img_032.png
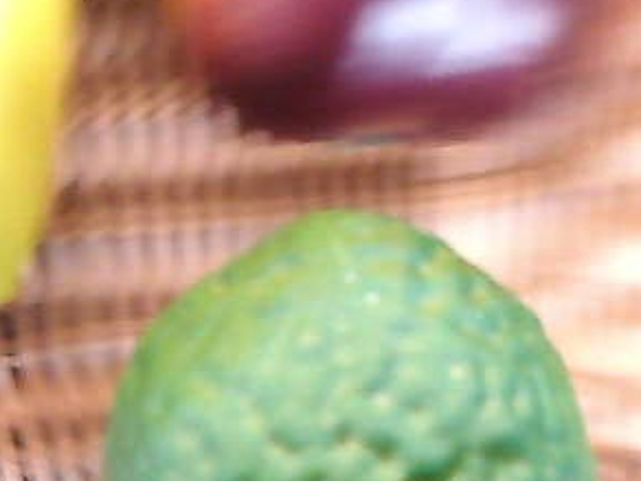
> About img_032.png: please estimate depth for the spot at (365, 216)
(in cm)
~9.7 cm.
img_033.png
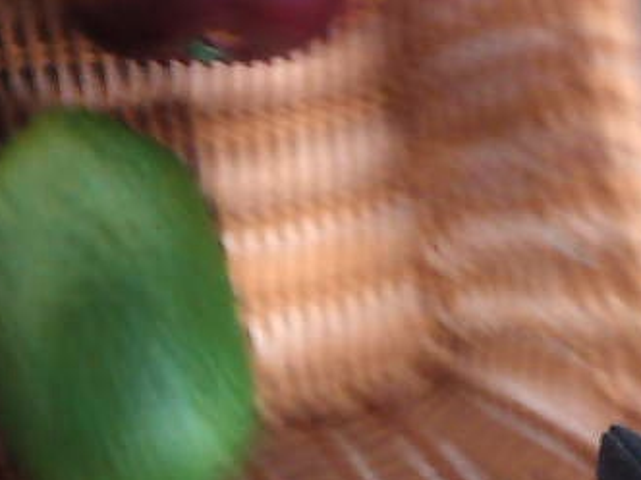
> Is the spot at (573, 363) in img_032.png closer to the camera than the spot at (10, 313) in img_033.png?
No.
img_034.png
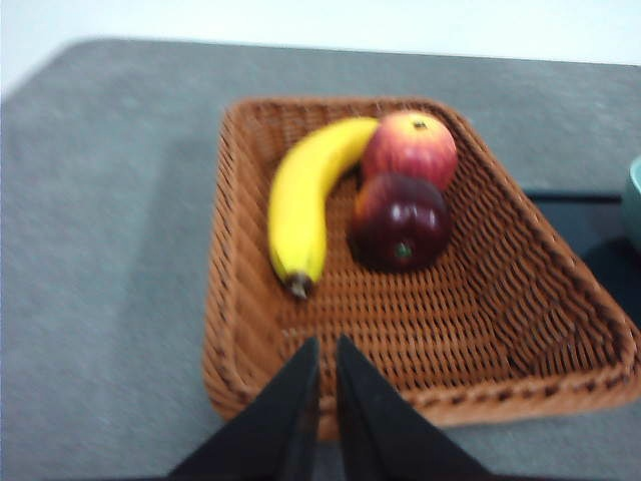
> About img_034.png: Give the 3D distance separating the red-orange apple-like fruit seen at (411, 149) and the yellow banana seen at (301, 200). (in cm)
~8.6 cm.
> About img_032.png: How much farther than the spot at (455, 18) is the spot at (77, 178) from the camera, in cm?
~5.0 cm.
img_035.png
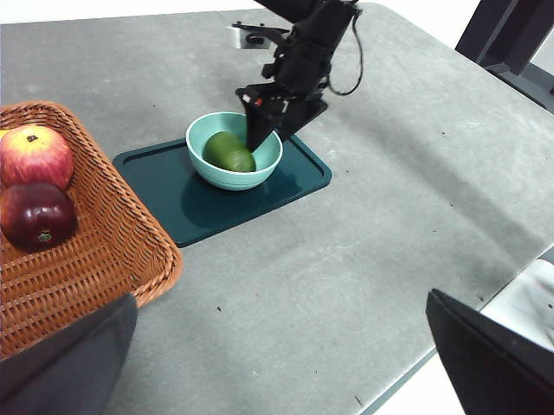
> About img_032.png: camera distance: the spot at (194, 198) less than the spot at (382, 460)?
No.
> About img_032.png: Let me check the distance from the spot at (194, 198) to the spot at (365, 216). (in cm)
~10.1 cm.
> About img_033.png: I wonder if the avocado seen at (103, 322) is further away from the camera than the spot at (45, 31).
No.
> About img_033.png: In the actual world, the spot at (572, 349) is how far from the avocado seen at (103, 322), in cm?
~10.2 cm.
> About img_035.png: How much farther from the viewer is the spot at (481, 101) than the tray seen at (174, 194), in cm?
~38.0 cm.
